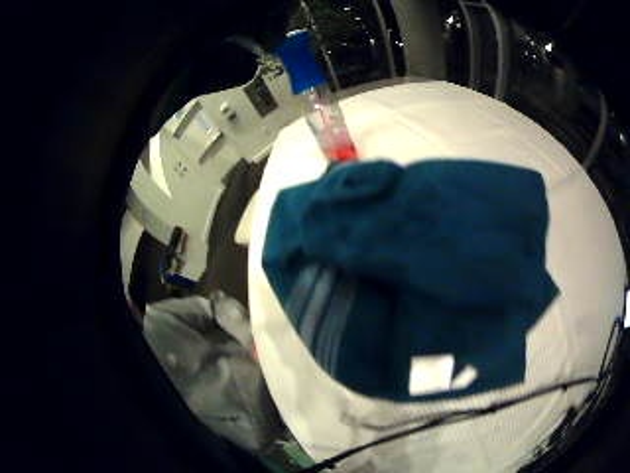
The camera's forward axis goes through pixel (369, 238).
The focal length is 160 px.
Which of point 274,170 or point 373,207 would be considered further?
point 274,170

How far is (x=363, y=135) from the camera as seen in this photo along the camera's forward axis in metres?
0.306

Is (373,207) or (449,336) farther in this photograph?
(373,207)

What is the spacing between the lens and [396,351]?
0.132 meters

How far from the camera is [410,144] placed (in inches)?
9.93

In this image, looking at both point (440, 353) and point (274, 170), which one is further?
point (274, 170)

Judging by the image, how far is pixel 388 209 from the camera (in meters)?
0.162

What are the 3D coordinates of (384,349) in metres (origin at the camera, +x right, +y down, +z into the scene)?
(0.015, 0.110, 0.134)

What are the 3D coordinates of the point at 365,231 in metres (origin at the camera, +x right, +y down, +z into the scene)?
(-0.004, -0.007, 0.163)

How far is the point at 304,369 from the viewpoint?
0.500 feet

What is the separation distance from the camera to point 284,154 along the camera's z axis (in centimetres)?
39.3

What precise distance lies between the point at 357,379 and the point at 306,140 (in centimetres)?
52.9

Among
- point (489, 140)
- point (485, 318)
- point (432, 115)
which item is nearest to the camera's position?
point (485, 318)

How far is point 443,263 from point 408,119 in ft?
1.109

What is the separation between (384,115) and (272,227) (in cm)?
36.9

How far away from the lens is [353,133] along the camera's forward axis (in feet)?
1.061

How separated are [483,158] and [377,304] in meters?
0.273

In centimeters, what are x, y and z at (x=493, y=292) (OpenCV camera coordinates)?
(10.4, 4.6, 10.5)

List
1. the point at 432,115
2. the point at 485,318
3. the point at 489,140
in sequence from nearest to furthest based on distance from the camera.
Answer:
the point at 485,318 → the point at 489,140 → the point at 432,115

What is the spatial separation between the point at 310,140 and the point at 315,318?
17.12 inches

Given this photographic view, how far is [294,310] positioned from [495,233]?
0.239 meters

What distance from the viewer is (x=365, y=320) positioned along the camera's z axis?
0.497 ft

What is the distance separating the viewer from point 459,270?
0.123 m
